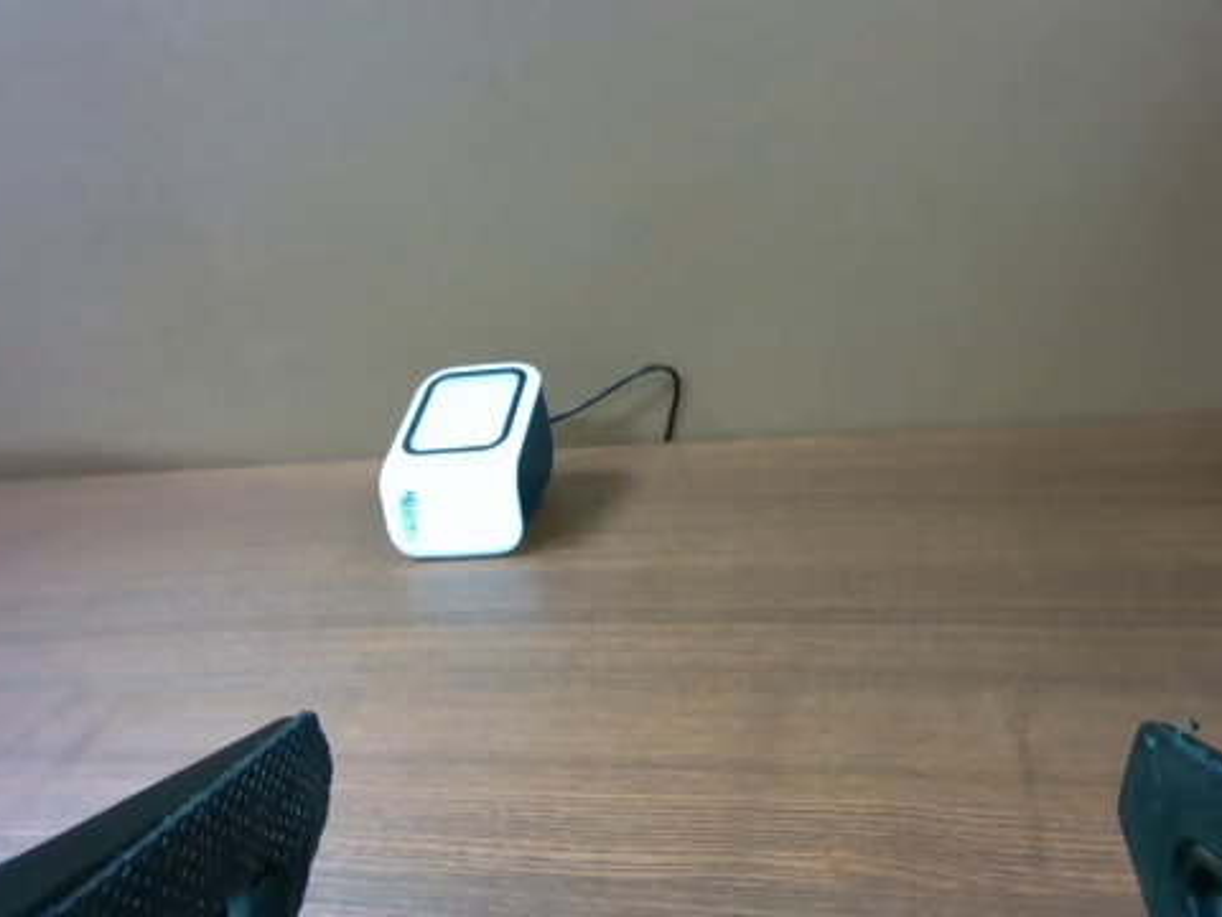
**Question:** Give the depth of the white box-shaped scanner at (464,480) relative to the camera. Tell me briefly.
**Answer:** Depth: 49.6 centimetres.

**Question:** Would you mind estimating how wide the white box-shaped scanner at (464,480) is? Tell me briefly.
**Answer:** Just about 10.4 centimetres.

